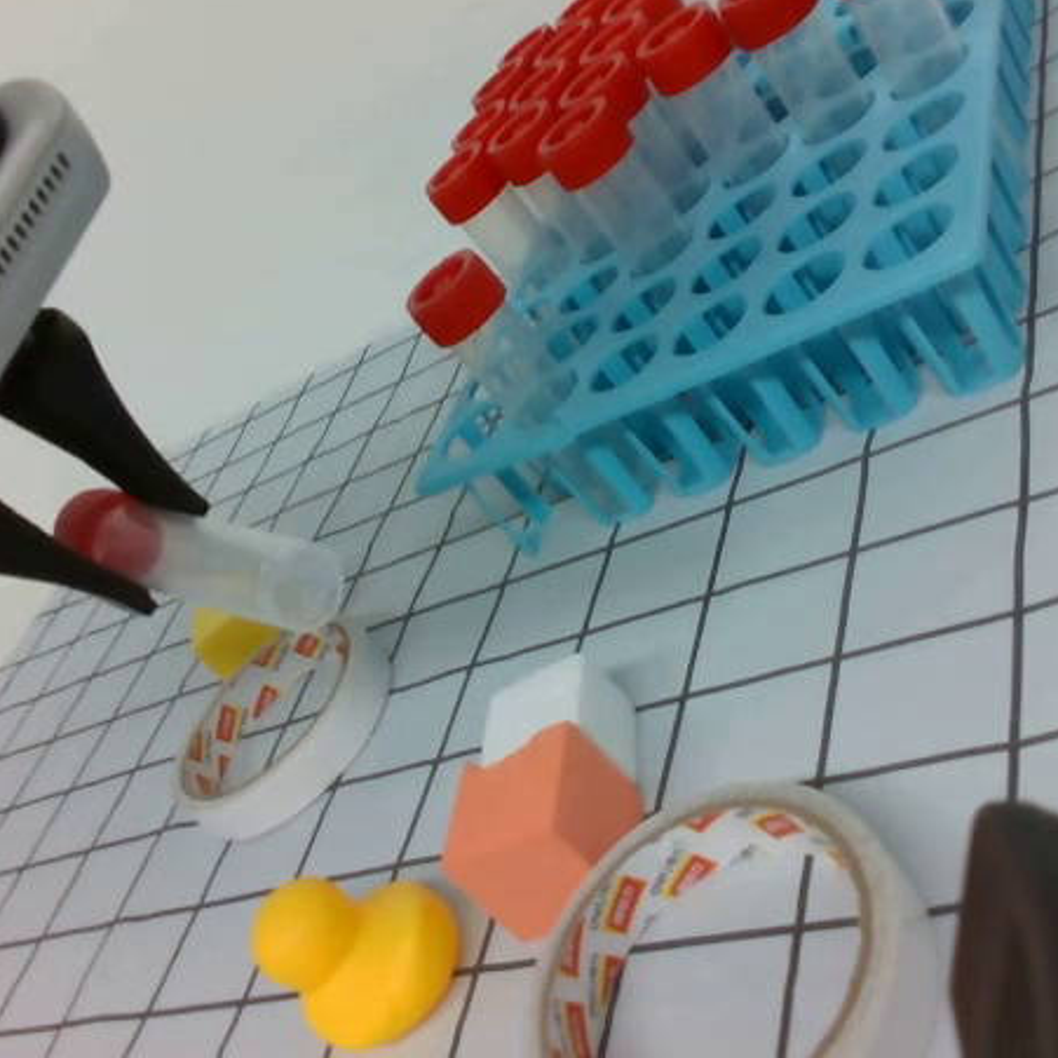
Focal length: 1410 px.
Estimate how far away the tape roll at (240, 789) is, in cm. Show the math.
Real size: about 8.6 cm
Edge pixels: (195, 818), (369, 644)
Size in the image = sqrt((369 - 195)^2 + (818 - 644)^2) = 246 px
Depth = focal length * real size / size in the image = 1410 * 8.6 / 246 = 49.3 cm
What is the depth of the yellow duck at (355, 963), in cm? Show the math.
Real size: about 5.3 cm
Edge pixels: (253, 959), (454, 968)
Size in the image = sqrt((454 - 253)^2 + (968 - 959)^2) = 201 px
Depth = focal length * real size / size in the image = 1410 * 5.3 / 201 = 37.2 cm
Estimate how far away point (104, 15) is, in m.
0.70
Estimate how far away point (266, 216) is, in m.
0.77
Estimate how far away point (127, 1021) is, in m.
0.47
